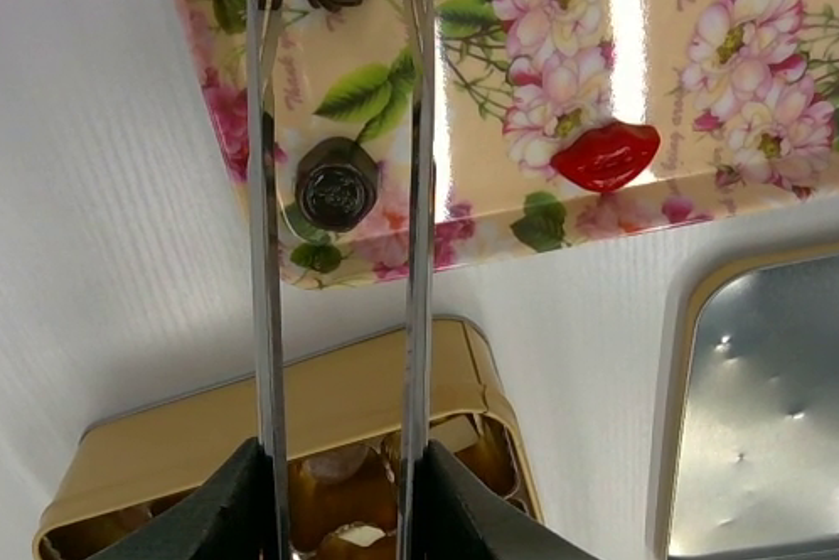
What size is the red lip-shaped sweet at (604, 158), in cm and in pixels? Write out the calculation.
Real span ≈ 2.8 cm
Endpoints: (574, 181), (649, 126)
Apparent span = √((649 − 574)² + (181 − 126)²) = 93 px
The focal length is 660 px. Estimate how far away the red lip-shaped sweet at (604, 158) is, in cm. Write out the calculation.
Depth = focal length × real span / apparent span = 660 × 2.8 / 93 = 19.9 cm
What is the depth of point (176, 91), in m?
0.204
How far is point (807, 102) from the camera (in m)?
0.208
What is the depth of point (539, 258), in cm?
24.0
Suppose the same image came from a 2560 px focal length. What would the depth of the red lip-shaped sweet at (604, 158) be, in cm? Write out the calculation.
Depth = focal length × real span / apparent span = 2560 × 2.8 / 93 = 77.1 cm
